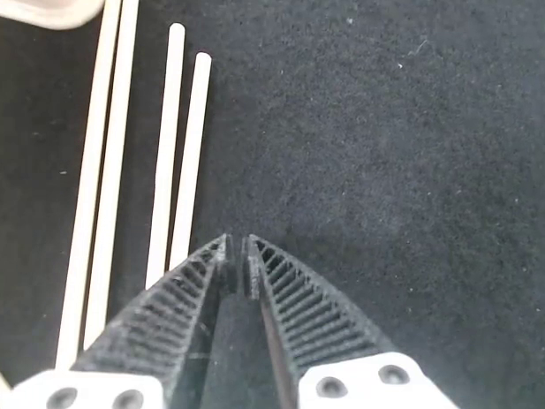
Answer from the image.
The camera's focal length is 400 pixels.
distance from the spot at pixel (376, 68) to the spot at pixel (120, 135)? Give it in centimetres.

About 10.9cm.

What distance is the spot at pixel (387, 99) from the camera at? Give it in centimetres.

About 16.9cm.

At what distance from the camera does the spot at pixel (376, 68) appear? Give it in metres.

About 0.170m.

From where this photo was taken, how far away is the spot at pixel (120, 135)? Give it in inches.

About 6.2in.

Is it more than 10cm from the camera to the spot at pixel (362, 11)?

Yes.

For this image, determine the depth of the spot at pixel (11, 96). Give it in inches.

About 6.2in.

